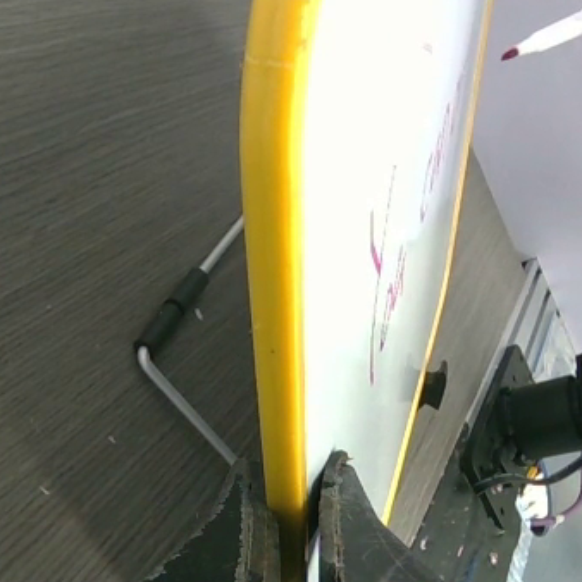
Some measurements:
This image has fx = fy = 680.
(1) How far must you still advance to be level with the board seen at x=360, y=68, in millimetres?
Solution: 25 mm
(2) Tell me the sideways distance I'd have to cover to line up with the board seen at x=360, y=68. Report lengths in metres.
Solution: right by 0.012 m
